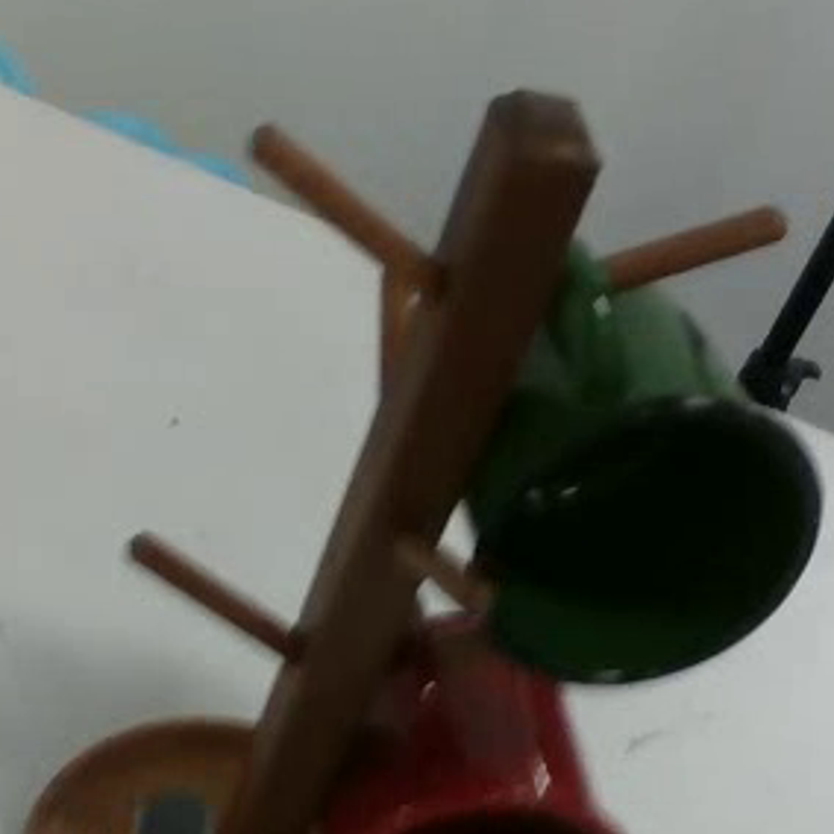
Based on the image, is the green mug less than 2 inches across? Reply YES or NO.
NO
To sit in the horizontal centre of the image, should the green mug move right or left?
left
